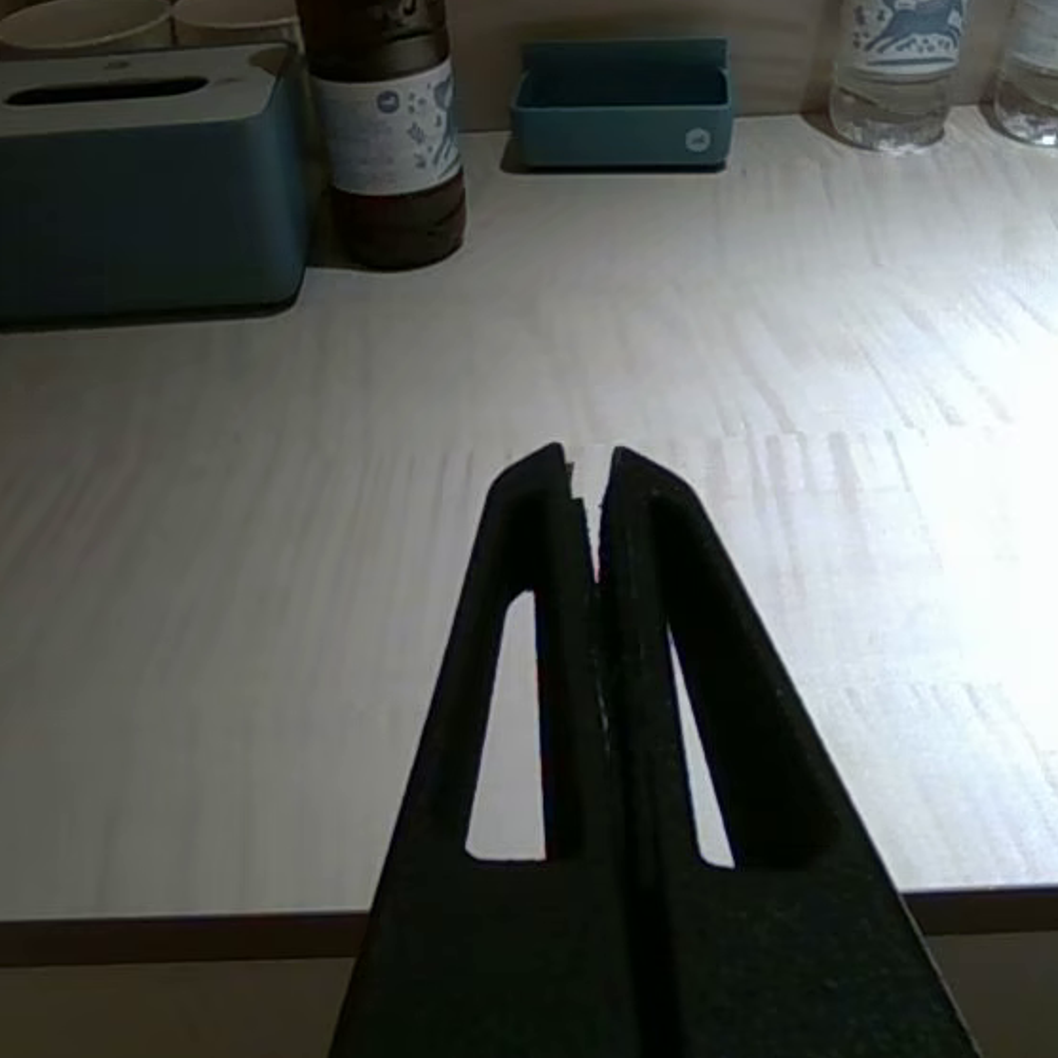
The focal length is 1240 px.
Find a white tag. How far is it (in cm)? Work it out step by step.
Location: (384, 120)
Edges: (325, 139), (457, 125)
Size in the image = √((457 - 325)² + (139 - 125)²) = 133 px
Actual size ≈ 5.9 cm
Depth = focal length × actual size / size in the image = 1240 × 5.9 / 133 = 55.0 cm
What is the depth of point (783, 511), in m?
0.425
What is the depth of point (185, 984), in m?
0.327
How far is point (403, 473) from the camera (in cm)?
45.7
